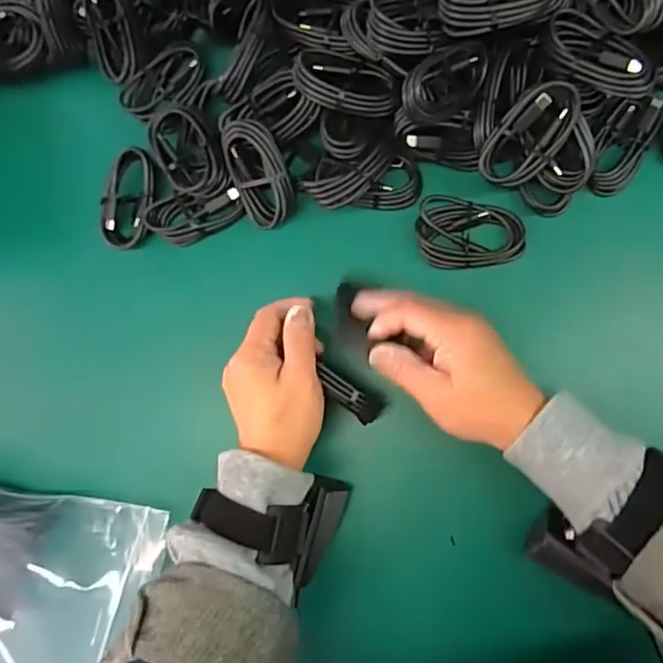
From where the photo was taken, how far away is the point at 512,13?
329 mm

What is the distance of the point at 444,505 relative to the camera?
40.9cm

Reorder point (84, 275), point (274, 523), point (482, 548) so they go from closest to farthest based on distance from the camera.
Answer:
point (274, 523) < point (482, 548) < point (84, 275)

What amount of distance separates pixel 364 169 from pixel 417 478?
22.7 centimetres

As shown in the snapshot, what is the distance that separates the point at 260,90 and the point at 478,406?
27.0 centimetres

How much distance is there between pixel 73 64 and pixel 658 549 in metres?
0.547

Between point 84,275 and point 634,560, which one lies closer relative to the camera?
point 634,560

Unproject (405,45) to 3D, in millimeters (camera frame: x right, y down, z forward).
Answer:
(48, -184, 352)

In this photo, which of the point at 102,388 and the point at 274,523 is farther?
the point at 102,388

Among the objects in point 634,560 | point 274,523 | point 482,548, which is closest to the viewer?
point 634,560

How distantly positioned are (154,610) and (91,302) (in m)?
0.317

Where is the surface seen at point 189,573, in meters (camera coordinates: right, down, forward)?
(-0.077, 0.134, 0.325)

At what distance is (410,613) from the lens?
396 mm

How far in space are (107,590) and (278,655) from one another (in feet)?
0.476

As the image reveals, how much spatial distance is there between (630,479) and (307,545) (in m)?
0.213

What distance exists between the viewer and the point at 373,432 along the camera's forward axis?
42.5 centimetres

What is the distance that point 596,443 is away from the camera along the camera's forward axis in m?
0.308

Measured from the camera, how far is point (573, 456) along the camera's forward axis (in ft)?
1.004

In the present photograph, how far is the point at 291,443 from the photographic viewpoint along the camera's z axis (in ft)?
1.181

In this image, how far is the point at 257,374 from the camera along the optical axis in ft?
1.197

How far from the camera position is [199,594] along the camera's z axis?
315mm

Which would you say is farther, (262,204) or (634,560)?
(262,204)

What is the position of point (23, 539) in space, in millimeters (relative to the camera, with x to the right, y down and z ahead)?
(-211, 144, 419)
